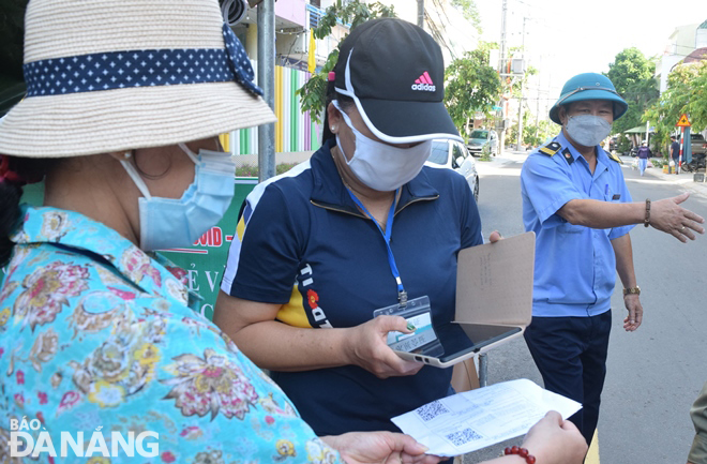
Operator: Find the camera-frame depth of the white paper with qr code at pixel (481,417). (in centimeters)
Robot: Approx. 135.9 centimeters
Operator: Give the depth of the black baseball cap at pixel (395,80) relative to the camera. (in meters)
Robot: Approx. 1.456 meters
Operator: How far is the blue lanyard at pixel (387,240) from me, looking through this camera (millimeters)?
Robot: Approx. 1489 millimeters
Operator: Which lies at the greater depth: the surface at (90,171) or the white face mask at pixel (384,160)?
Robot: The white face mask at pixel (384,160)
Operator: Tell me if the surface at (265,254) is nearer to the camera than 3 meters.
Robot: Yep
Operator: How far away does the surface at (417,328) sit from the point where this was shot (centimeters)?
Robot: Approx. 146.7 centimeters
